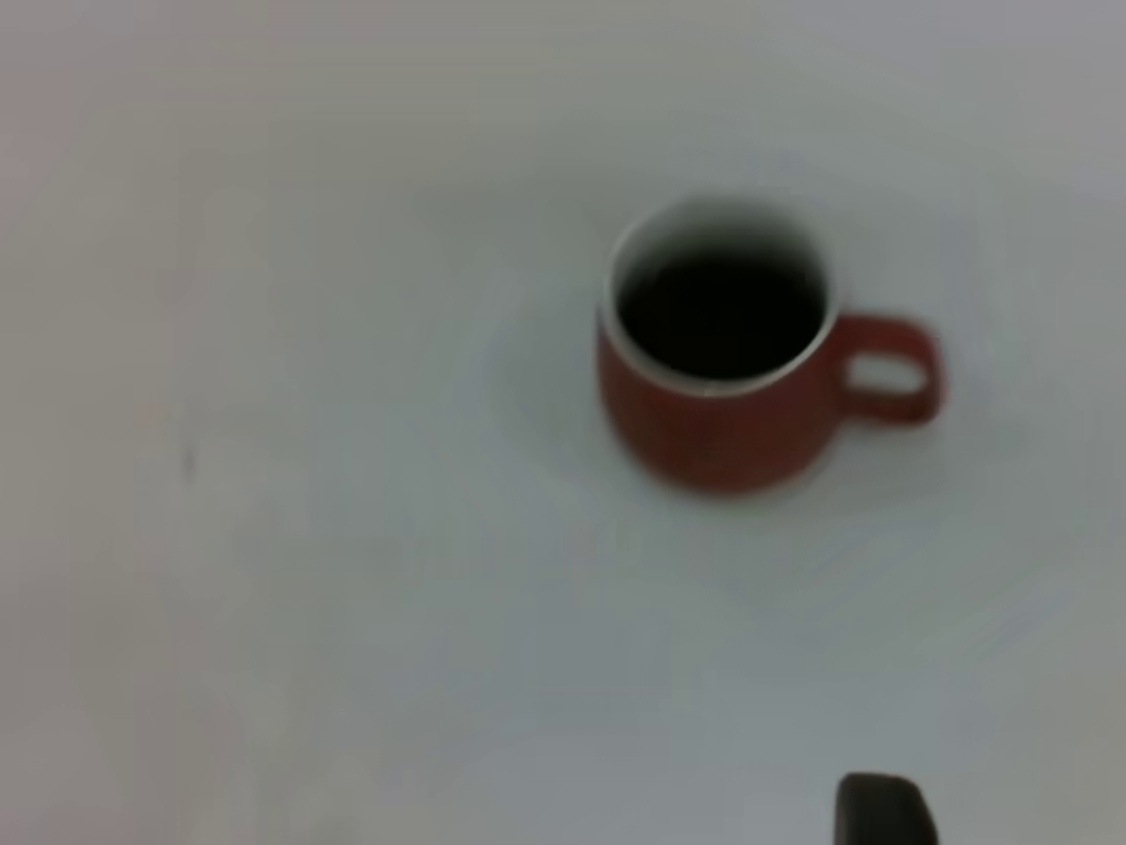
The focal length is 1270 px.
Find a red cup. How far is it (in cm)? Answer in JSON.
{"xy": [743, 435], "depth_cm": 44.3}
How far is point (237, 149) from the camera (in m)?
0.567
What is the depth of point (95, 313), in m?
0.536
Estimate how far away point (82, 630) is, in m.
0.482
